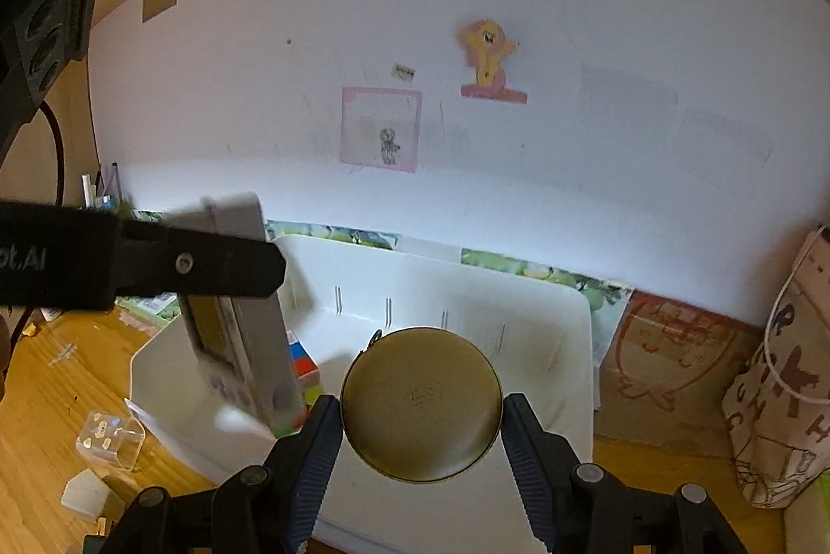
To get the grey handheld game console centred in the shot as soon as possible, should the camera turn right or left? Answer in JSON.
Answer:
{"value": "left"}
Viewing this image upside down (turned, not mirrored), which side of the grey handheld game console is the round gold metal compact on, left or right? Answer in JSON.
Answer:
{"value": "left"}
